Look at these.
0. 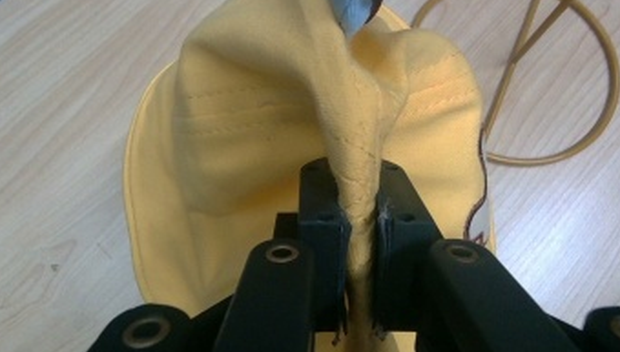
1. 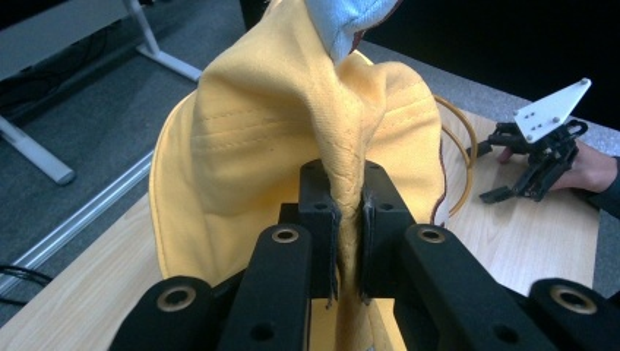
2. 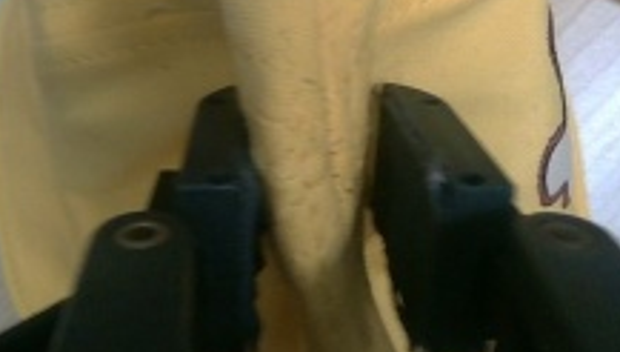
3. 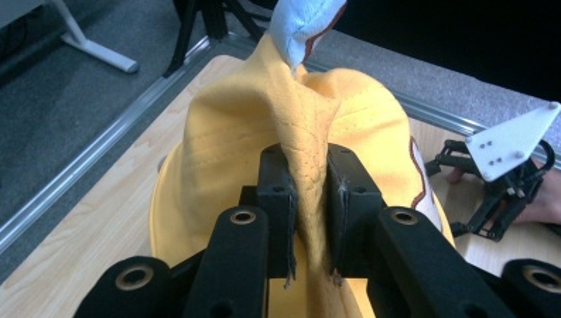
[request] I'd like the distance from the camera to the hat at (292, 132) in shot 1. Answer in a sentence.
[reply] Seen from the camera, the hat at (292, 132) in shot 1 lies at a depth of 12.0 cm.
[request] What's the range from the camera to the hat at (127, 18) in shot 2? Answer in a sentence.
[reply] Looking through the camera, the hat at (127, 18) in shot 2 is about 12.1 cm away.
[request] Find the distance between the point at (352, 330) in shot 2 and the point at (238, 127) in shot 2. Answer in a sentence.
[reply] The vector from the point at (352, 330) in shot 2 to the point at (238, 127) in shot 2 has a length of 3.3 cm.
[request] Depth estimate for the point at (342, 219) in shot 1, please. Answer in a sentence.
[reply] Measured from the camera, the point at (342, 219) in shot 1 is 8.7 cm away.
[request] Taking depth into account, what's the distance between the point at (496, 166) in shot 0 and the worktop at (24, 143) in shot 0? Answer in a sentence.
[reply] Between the point at (496, 166) in shot 0 and the worktop at (24, 143) in shot 0, the distance is 34.1 cm.
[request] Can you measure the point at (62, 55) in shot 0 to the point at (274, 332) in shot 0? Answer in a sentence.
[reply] Between the point at (62, 55) in shot 0 and the point at (274, 332) in shot 0, the distance is 33.1 cm.
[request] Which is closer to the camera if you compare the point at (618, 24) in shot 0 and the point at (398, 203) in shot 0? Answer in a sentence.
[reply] The nearer to the camera, of the point at (618, 24) in shot 0 and the point at (398, 203) in shot 0, is the point at (398, 203) in shot 0.
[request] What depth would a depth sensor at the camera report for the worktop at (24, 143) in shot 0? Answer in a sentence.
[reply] The worktop at (24, 143) in shot 0 lies at roughly 28.7 cm from the camera.
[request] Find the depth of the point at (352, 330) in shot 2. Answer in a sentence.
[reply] In camera coordinates, the point at (352, 330) in shot 2 has a depth of 9.0 cm.
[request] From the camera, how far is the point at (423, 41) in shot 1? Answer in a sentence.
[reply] The distance from the camera to the point at (423, 41) in shot 1 is 138.0 cm.
